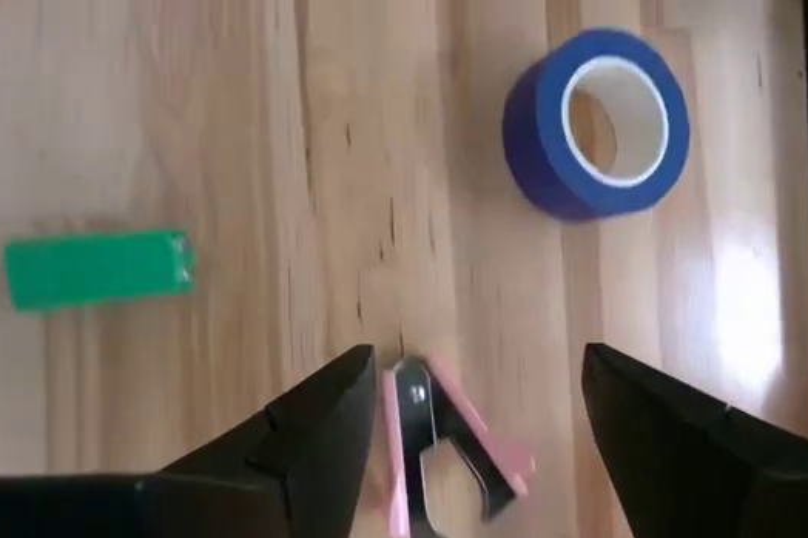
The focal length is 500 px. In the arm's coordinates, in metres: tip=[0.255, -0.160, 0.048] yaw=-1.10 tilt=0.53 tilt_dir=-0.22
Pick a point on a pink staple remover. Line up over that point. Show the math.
Pink staple remover: pixel (432, 415)
Where the gripper would land: (409, 343)
Error right in the image ≈ 0.003 m
Error up in the image ≈ -0.021 m
Image right, in the arm's axes = (cos(yaw), sin(yaw)) = (cos(-1.10), sin(-1.10)) = (0.454, -0.891)
Image up, in the arm's axes = (-sin(yaw), cos(yaw)) = (0.891, 0.454)
Move = error right * image right + error up * image up = 0.003 * (0.454, -0.891) + (-0.021) * (0.891, 0.454) = (-0.017, -0.012) m
Target = tip + move = (0.255, -0.160) + (-0.017, -0.012) = (0.238, -0.172) m
Length of the move = sqrt((-0.017)^2 + (-0.012)^2) = 0.021 m
Lined up to begin with (within 0.02 m)? 0.021 >= 0.02, so no
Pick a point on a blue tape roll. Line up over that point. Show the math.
Blue tape roll: pixel (606, 63)
Where the gripper would land: (409, 343)
Error right in the image ≈ 0.058 m
Error up in the image ≈ 0.092 m
Image right, in the arm's axes = (cos(yaw), sin(yaw)) = (cos(-1.10), sin(-1.10)) = (0.454, -0.891)
Image up, in the arm's axes = (-sin(yaw), cos(yaw)) = (0.891, 0.454)
Move = error right * image right + error up * image up = 0.058 * (0.454, -0.891) + 0.092 * (0.891, 0.454) = (0.108, -0.010) m
Target = tip + move = (0.255, -0.160) + (0.108, -0.010) = (0.363, -0.170) m
Length of the move = sqrt(0.108^2 + (-0.010)^2) = 0.108 m
Lined up to begin with (within 0.02 m)? 0.108 >= 0.02, so no
